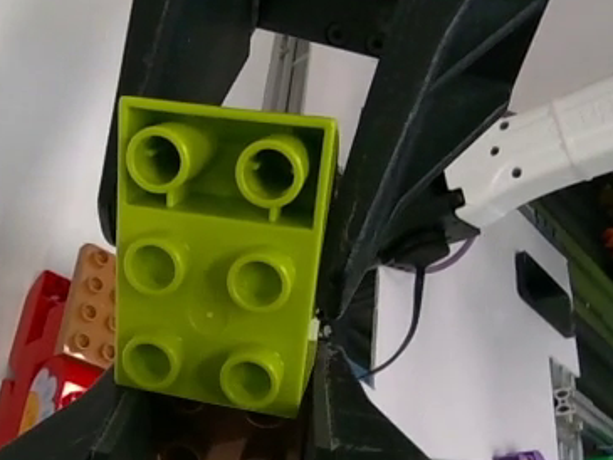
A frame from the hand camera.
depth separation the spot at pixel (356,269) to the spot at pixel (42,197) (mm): 294
